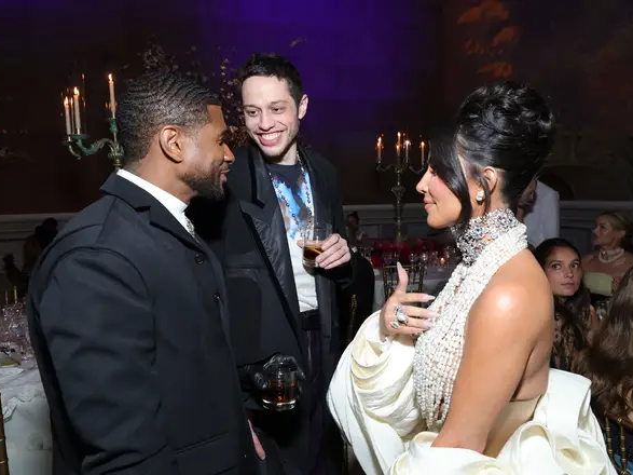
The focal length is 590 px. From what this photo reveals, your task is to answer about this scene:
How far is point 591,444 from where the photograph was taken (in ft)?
4.63

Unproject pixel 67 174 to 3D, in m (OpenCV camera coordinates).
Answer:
(-3.44, -0.87, 8.21)

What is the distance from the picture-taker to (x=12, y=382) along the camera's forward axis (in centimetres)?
254

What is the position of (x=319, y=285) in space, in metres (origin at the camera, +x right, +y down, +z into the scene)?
(0.01, 0.19, 2.30)

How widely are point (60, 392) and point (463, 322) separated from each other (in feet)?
3.13

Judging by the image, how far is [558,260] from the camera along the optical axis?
325cm

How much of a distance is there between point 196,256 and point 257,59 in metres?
1.05

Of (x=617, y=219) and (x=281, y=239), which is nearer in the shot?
(x=281, y=239)

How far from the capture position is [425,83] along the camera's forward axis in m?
10.9

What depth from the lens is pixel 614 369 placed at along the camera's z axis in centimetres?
221

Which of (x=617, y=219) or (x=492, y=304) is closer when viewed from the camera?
(x=492, y=304)

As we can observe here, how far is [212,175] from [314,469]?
54.0 inches

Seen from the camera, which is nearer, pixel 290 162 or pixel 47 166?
pixel 290 162

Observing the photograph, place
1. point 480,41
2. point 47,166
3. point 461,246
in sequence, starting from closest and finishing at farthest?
1. point 461,246
2. point 47,166
3. point 480,41

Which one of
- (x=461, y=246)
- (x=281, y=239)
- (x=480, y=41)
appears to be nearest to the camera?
(x=461, y=246)

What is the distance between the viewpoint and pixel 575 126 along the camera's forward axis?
354 inches

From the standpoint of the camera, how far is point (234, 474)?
4.84 ft

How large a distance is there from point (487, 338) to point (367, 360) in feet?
1.69

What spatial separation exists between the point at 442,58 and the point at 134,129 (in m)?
10.4

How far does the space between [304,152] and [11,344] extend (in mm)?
1746

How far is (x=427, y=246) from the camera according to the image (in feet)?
17.9

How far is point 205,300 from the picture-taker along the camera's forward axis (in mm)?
1445

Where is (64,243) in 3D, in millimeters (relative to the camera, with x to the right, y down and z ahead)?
(-555, 13, 1311)
